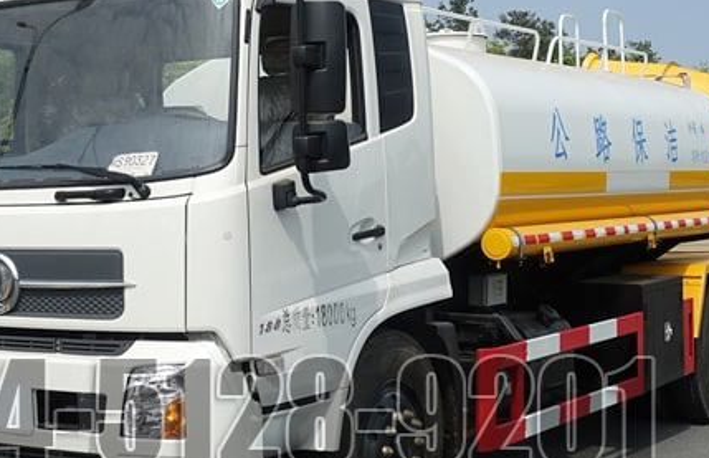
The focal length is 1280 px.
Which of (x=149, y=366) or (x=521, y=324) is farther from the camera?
(x=521, y=324)

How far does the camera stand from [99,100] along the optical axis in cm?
510

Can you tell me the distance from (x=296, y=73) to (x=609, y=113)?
374 centimetres

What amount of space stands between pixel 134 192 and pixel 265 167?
1.70ft

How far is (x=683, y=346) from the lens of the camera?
8.91 meters

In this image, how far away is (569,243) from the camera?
7.40m

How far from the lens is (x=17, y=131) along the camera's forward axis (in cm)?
520

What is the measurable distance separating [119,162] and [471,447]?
2.54 meters

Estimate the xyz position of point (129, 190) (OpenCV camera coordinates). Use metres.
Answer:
(-0.86, -0.15, 4.84)

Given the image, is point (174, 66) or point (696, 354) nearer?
point (174, 66)

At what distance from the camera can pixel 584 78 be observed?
321 inches

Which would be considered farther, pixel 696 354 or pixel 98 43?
pixel 696 354

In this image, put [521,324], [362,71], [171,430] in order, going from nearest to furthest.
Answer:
[171,430]
[362,71]
[521,324]

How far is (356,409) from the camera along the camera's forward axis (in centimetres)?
547

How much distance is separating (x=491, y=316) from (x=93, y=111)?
8.90 ft

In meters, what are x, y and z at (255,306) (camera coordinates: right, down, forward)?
(-0.38, 0.30, 4.86)

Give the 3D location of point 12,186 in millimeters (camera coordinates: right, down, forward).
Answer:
(-1379, -174, 5084)

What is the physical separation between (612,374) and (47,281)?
425 centimetres

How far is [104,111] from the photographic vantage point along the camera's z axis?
200 inches

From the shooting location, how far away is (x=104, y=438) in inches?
187

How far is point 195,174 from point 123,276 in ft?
1.56

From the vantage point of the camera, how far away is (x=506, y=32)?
7.86m

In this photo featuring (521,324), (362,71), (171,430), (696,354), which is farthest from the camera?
(696,354)
